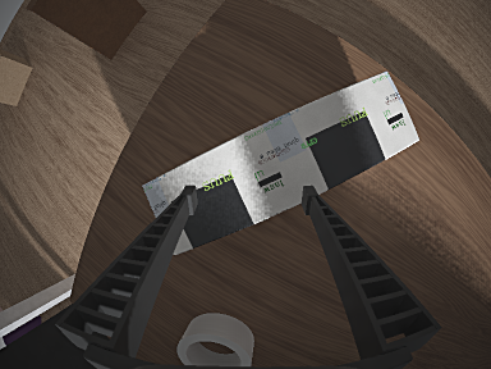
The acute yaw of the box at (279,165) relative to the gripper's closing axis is 25°.
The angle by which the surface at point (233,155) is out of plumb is 90°.
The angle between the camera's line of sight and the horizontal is 82°.
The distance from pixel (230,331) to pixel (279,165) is 0.224 metres.
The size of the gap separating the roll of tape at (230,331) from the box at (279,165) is 0.127 metres.
